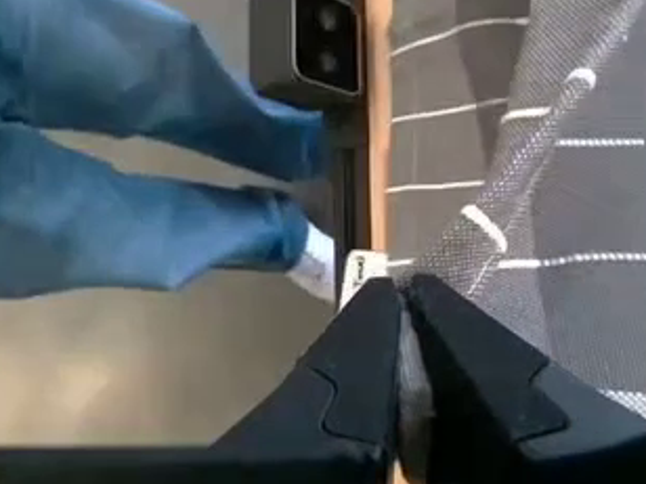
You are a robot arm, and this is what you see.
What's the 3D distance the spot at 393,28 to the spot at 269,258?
0.812 m
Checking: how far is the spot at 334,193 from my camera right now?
0.317 m
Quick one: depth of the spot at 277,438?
0.059 m
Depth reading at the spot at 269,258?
1.092 m
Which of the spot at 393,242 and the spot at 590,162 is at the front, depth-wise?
The spot at 590,162
